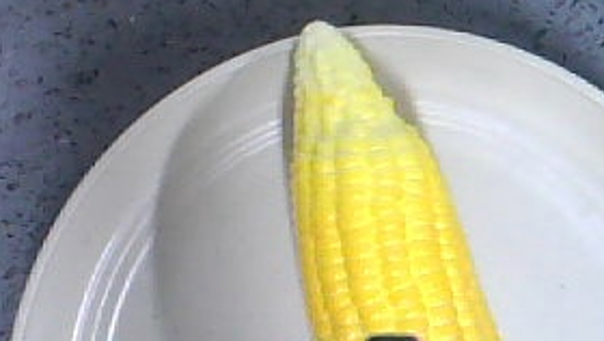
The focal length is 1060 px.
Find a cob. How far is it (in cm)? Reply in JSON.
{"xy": [387, 268], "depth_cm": 25.6}
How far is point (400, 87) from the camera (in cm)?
29.2
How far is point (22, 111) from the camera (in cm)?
30.9
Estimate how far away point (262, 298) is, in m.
0.294
